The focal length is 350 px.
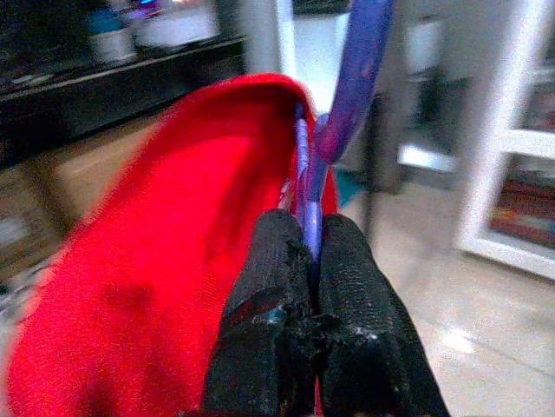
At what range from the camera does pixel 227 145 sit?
6.09 inches

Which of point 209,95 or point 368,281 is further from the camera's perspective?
point 209,95

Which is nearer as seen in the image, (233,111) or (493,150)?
(233,111)

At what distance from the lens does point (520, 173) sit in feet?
3.098

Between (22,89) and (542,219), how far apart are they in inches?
56.72

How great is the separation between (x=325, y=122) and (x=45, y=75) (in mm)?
1156

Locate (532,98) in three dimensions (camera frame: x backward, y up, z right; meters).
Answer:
(-0.859, 0.262, 0.635)

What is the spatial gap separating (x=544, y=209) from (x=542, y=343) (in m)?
0.354

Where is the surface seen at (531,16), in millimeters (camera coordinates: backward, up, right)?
(-807, 434, 593)

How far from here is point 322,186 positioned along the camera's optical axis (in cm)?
8.6

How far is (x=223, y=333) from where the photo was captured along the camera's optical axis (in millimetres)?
63

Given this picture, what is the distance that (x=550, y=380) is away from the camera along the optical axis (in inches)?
32.65

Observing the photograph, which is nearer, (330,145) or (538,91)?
(330,145)

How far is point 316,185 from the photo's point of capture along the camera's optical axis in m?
0.085

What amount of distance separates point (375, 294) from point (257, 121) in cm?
10.9

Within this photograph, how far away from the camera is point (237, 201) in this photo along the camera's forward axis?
0.163 meters

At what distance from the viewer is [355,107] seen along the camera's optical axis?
0.209 feet
